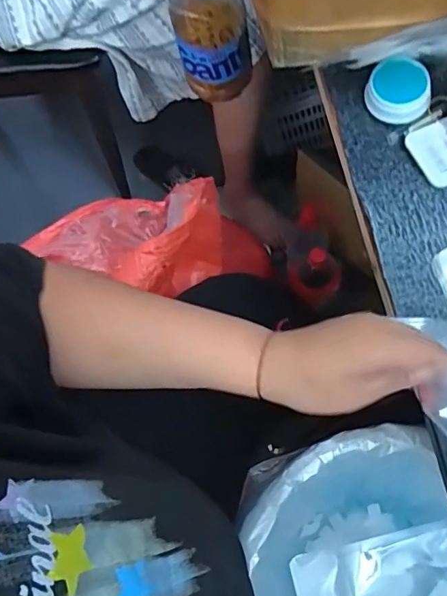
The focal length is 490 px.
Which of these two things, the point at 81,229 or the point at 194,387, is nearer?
the point at 194,387

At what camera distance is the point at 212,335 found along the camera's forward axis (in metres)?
0.376

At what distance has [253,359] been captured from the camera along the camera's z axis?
14.40 inches

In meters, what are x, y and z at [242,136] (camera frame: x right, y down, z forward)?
(0.052, -0.322, 1.098)

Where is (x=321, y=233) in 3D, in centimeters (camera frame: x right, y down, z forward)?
(18.5, -11.0, 90.0)

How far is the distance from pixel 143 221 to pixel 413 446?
588 millimetres

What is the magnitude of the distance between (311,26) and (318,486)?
46.8 centimetres

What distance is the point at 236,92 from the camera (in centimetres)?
76.5

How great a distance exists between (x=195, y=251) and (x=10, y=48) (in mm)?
496

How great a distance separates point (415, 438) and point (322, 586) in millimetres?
258

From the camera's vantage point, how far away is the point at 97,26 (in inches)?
36.85

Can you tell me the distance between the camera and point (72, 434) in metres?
0.391

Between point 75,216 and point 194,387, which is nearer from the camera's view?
point 194,387

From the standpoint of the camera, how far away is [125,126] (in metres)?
1.312

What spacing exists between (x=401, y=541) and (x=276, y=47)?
0.471 m

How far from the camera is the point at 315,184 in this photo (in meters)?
1.050

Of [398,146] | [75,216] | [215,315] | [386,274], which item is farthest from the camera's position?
[75,216]

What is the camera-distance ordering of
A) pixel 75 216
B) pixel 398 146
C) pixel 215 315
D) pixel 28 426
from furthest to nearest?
pixel 75 216
pixel 398 146
pixel 215 315
pixel 28 426

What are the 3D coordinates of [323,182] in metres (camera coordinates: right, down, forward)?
(0.216, -0.229, 1.045)

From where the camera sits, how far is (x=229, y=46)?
699 mm

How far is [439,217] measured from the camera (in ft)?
1.479

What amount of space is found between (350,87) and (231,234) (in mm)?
561

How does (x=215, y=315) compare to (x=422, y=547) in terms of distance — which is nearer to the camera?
(x=422, y=547)
